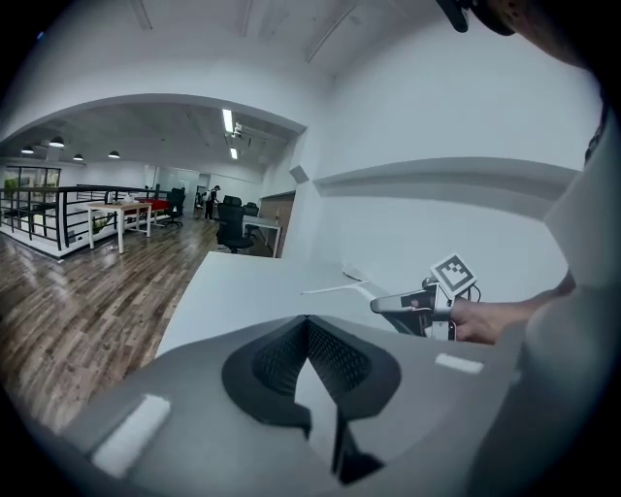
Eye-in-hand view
estimated depth of the squeegee at (334, 288) ... 0.72 meters
estimated depth of the surface at (209, 146) ... 4.01 meters
estimated depth of the surface at (353, 180) ... 1.22 meters
estimated depth of the surface at (282, 231) ... 3.03 meters
